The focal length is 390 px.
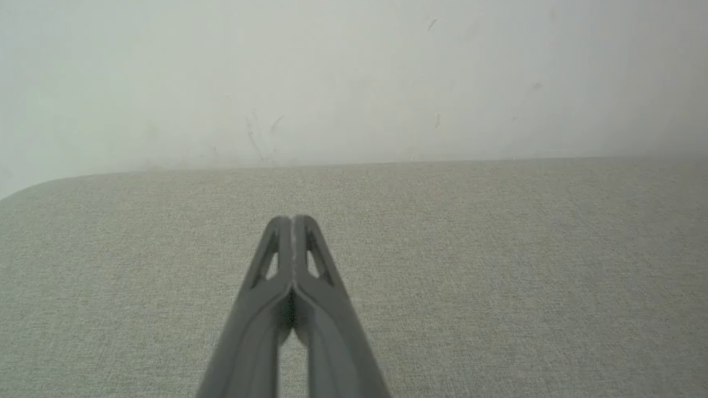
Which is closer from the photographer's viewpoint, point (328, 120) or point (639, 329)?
point (639, 329)

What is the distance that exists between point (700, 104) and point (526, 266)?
1.640ft

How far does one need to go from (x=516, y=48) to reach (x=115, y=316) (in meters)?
0.52

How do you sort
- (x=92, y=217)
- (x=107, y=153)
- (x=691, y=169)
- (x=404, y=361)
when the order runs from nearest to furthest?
(x=404, y=361), (x=92, y=217), (x=691, y=169), (x=107, y=153)

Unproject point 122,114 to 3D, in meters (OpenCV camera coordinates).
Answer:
(-0.325, -0.117, 0.505)

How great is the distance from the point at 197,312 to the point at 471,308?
0.18 m

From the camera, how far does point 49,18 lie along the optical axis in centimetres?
41.8

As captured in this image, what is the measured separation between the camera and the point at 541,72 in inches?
20.94

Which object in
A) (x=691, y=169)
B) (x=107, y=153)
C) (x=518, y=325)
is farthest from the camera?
(x=107, y=153)

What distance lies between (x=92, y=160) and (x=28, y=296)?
0.34 meters

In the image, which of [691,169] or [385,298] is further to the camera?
[691,169]

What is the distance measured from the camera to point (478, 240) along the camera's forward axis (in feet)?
1.06

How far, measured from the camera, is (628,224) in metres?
0.35

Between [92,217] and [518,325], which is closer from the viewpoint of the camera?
[518,325]

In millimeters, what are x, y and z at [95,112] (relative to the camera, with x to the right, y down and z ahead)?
(-362, -120, 499)

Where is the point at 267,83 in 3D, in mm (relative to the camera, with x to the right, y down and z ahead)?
(-115, -152, 502)

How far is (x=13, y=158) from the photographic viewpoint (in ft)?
1.72

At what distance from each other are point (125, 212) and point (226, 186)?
98mm

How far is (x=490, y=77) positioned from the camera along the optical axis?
0.53 m

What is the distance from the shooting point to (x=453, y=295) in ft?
0.90

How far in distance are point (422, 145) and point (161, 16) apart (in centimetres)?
39.0

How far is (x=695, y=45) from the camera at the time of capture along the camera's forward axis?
53.0 centimetres

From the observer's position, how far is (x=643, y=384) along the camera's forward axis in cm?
23.1
